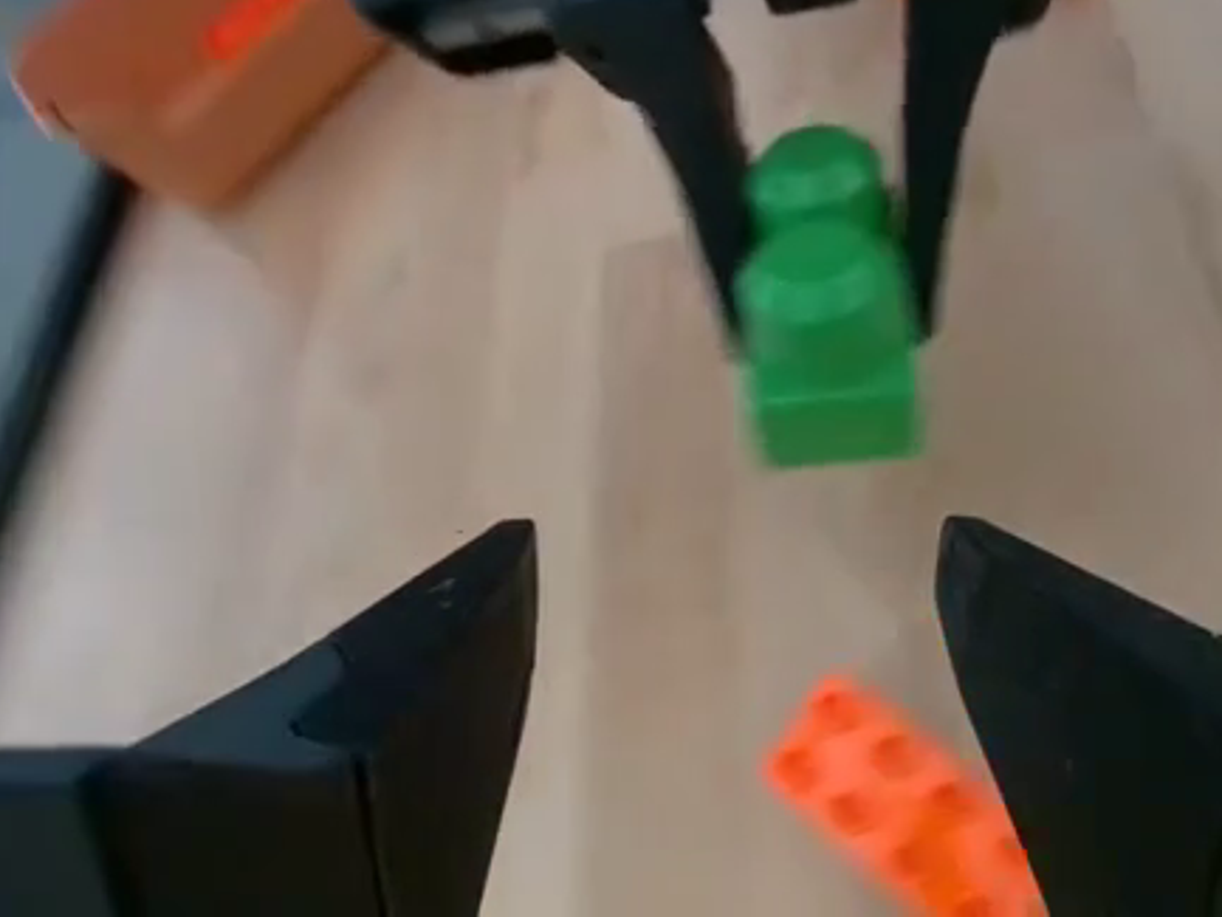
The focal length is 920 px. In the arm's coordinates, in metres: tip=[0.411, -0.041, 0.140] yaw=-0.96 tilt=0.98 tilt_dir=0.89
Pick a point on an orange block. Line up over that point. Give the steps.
Orange block: at (864, 777)
Going straight down, the gripper lands at: (907, 773)
Offset right in the image ≈ -0.009 m
Offset up in the image ≈ 0.000 m
Image right, in the arm's axes = (cos(yaw), sin(yaw)) = (cos(-0.96), sin(-0.96)) = (0.574, -0.819)
Image up, in the arm's axes = (-sin(yaw), cos(yaw)) = (0.819, 0.574)
Move = offset right × image right + offset up × image up = -0.009 × (0.574, -0.819) + 0.000 × (0.819, 0.574) = (-0.005, 0.007) m
Goal = tip + move = (0.411, -0.041) + (-0.005, 0.007) = (0.406, -0.034) m
Distance to move = √((-0.005)² + 0.007²) = 0.009 m
Lined up to begin with (within 0.02 m)? 0.009 < 0.02, so yes
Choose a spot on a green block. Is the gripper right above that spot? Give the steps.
Green block: at (822, 280)
Going straight down, the gripper lands at: (907, 773)
Offset right in the image ≈ 0.012 m (as if seen from straight overhead; perspective puts the point's pixel left of the landing spot)
Offset up in the image ≈ 0.057 m
Image right, in the arm's axes = (cos(yaw), sin(yaw)) = (cos(-0.96), sin(-0.96)) = (0.574, -0.819)
Image up, in the arm's axes = (-sin(yaw), cos(yaw)) = (0.819, 0.574)
Move = offset right × image right + offset up × image up = 0.012 × (0.574, -0.819) + 0.057 × (0.819, 0.574) = (0.054, 0.023) m
Goal = tip + move = (0.411, -0.041) + (0.054, 0.023) = (0.465, -0.018) m
Distance to move = √(0.054² + 0.023²) = 0.059 m
Lined up (within 0.02 m)? 0.059 ≥ 0.02, so no
